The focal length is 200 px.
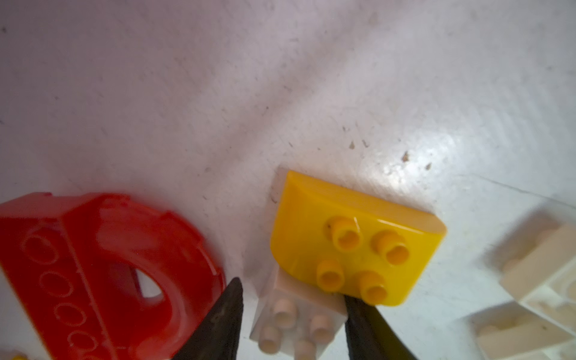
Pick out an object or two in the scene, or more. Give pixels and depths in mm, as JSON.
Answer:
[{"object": "yellow curved brick", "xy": [352, 240], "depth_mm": 65}, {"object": "white brick", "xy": [296, 325], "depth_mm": 75}]

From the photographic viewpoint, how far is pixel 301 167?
7.9 cm

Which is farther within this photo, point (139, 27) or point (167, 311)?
point (167, 311)

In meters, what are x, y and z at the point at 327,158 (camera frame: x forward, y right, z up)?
(0.077, 0.015, 0.007)

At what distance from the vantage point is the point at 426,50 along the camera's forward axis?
0.064 meters

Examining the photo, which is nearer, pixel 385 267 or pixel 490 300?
pixel 385 267

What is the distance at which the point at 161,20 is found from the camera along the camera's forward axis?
67mm

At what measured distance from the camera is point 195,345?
61 mm

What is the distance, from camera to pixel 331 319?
74mm

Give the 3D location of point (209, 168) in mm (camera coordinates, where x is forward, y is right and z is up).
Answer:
(83, -32, 3)

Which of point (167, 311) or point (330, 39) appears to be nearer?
point (330, 39)

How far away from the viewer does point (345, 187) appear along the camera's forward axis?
0.080m

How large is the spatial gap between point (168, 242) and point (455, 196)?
0.387ft

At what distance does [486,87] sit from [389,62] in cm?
3.2

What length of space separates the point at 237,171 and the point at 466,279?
10.9 centimetres

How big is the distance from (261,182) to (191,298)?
0.059 m

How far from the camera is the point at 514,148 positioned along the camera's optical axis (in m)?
0.070

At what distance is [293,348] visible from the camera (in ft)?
0.258
